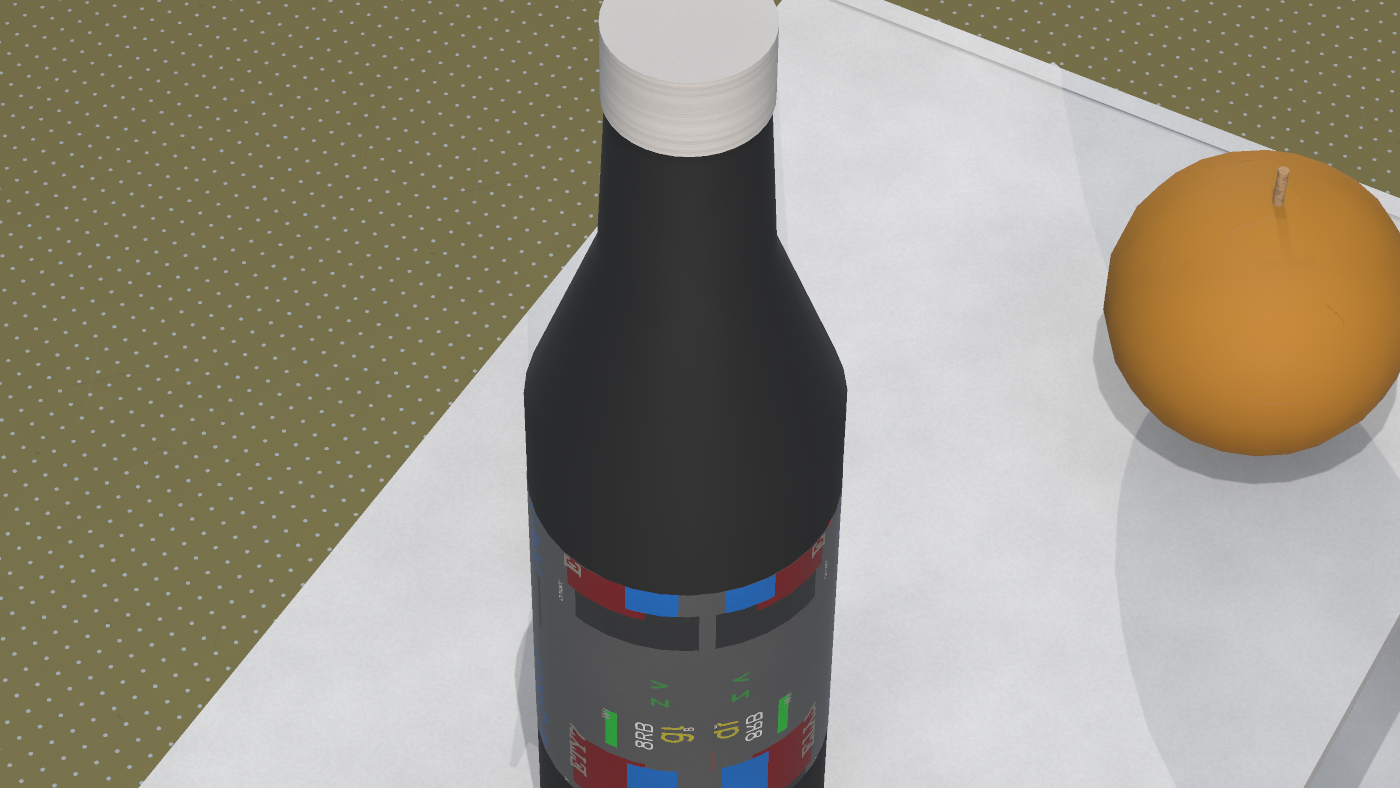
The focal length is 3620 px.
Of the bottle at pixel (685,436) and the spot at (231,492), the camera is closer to the bottle at pixel (685,436).
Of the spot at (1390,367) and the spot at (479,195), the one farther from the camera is the spot at (479,195).
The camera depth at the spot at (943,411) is 85 cm.
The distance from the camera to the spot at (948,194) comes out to 90 cm.
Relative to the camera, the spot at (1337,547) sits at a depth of 82 cm.
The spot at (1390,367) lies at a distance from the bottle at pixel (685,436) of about 23 cm.
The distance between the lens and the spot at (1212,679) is 80 cm.
